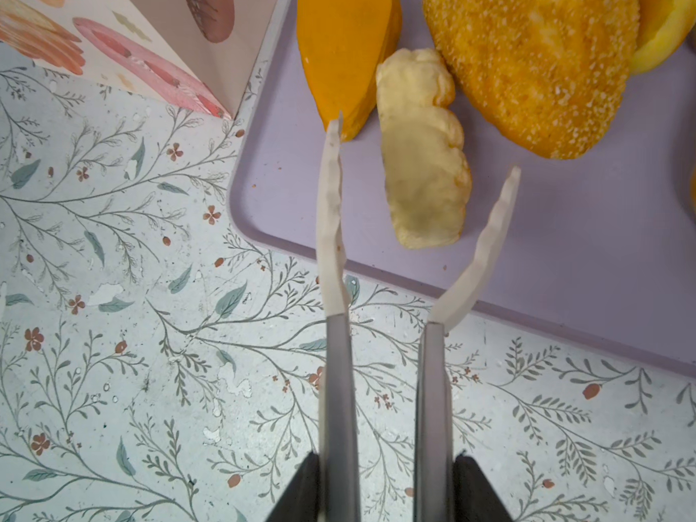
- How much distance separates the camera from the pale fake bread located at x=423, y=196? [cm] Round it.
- 18 centimeters
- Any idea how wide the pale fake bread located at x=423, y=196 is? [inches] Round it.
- 2 inches
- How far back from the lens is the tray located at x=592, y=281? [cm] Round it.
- 22 centimeters
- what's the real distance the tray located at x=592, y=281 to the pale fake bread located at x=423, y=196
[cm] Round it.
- 13 centimeters
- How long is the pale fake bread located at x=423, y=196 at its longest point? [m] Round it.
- 0.11 meters
